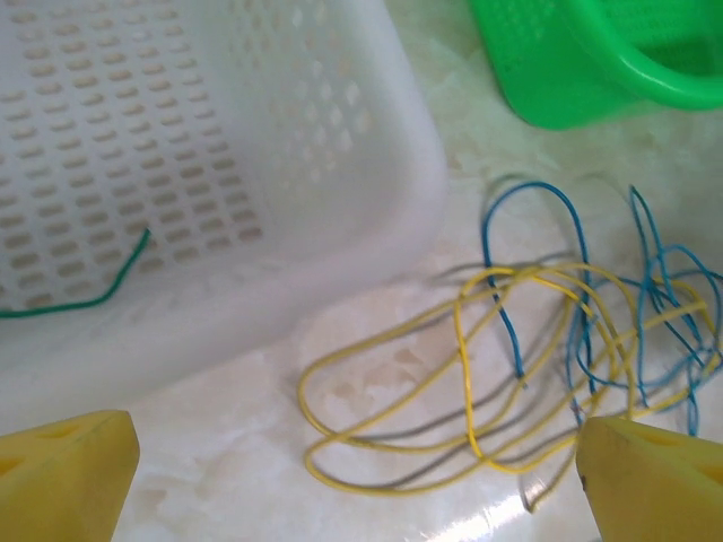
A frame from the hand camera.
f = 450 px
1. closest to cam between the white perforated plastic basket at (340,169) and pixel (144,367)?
pixel (144,367)
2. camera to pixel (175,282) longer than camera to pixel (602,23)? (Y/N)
Y
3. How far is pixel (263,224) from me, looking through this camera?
225 mm
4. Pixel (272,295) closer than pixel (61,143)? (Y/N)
Y
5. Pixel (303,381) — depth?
216 mm
